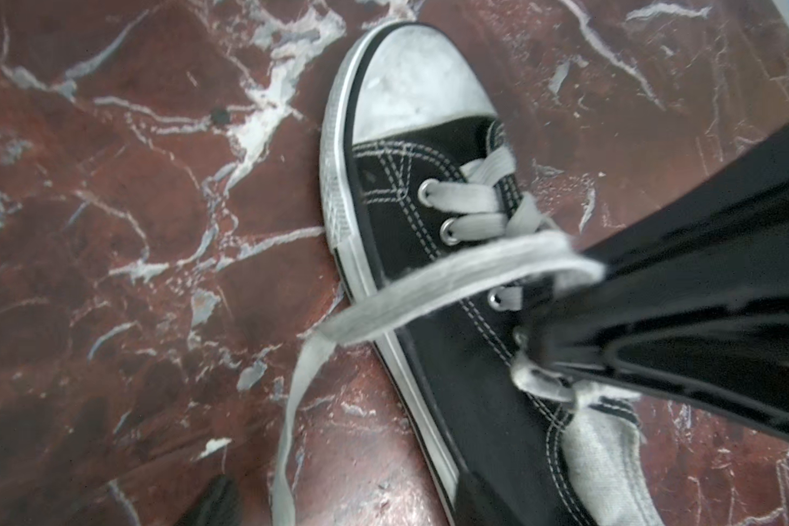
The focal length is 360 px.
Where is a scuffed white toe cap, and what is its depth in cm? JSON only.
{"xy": [420, 86], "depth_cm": 14.8}
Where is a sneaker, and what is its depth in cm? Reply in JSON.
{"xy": [442, 241], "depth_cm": 14.9}
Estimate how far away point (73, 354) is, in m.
0.126
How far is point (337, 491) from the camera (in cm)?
14.4
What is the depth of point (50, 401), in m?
0.121
